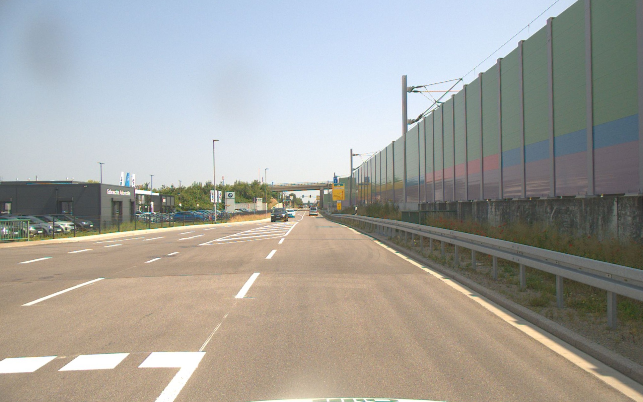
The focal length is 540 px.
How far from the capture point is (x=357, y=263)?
13465 mm

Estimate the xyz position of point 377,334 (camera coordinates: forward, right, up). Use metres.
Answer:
(6.23, 0.58, -1.50)

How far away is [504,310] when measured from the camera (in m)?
7.66

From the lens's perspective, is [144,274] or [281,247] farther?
[281,247]

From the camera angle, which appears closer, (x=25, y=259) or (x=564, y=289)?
(x=564, y=289)

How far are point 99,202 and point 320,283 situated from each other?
43.7m

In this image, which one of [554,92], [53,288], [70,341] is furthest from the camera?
[554,92]

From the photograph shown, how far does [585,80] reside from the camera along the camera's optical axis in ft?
42.6

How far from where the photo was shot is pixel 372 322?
268 inches

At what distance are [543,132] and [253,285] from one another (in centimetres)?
989

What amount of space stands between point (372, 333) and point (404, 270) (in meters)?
5.86

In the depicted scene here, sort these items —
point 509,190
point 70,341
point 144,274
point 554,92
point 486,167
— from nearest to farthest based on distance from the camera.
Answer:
point 70,341
point 144,274
point 554,92
point 509,190
point 486,167

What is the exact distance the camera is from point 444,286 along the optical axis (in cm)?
967

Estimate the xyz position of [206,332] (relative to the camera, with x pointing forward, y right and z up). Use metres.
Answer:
(6.19, -1.37, -1.47)

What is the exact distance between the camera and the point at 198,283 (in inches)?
399

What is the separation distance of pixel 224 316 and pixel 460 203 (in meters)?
17.0

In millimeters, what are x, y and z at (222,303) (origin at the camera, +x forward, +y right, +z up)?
(8003, -1537, -1484)

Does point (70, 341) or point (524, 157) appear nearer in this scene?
point (70, 341)

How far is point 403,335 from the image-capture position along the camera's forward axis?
20.3ft

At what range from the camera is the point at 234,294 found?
884cm

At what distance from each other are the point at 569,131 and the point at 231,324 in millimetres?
10696

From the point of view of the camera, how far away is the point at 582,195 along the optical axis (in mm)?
12655

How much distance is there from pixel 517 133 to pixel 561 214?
4.19 meters
